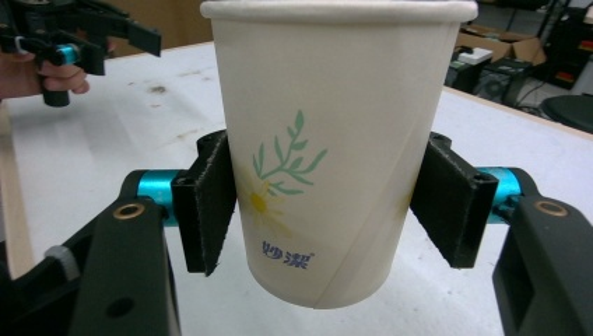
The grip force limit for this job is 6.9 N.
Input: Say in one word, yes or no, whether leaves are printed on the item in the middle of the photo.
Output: Yes
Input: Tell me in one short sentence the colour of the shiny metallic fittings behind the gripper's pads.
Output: The shiny fittings are bright turquoise blue.
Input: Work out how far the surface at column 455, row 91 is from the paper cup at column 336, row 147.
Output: 0.461 m
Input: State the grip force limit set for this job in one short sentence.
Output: The grip force limit is 6.9 N.
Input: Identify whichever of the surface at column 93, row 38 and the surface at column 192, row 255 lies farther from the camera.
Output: the surface at column 93, row 38
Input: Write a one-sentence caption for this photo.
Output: A paper cup with a plant design sits between the two jaws of a gripper, above a pale tabletop.
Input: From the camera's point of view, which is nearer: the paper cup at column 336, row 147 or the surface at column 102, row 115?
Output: the paper cup at column 336, row 147
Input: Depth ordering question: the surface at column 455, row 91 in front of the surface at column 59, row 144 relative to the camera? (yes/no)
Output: no
